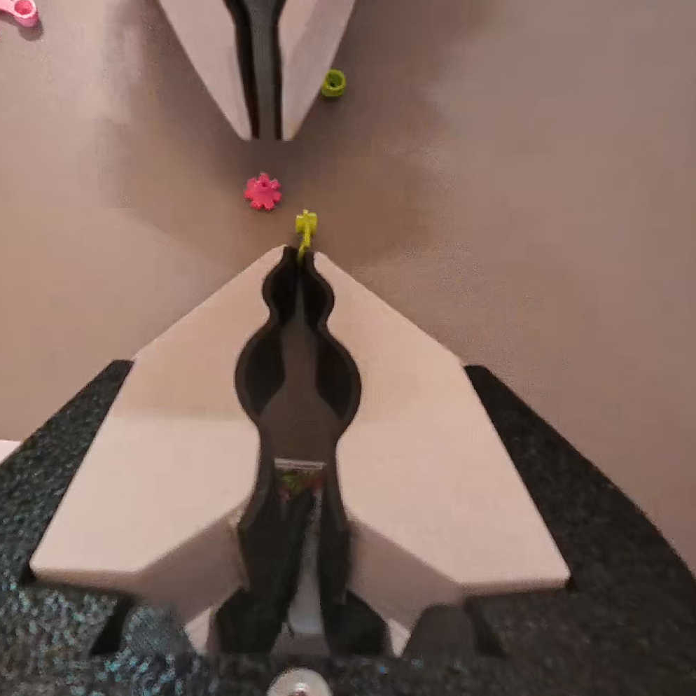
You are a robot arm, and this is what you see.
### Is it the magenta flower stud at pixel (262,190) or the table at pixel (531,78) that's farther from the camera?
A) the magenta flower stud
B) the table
B

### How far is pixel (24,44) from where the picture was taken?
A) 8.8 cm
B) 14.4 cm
B

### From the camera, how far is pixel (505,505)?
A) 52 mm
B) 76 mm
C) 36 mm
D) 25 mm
B

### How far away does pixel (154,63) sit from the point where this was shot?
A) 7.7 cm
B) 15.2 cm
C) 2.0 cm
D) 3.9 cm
B

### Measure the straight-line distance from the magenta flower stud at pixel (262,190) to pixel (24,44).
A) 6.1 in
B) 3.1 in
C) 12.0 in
B

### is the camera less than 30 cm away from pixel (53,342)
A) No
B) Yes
B

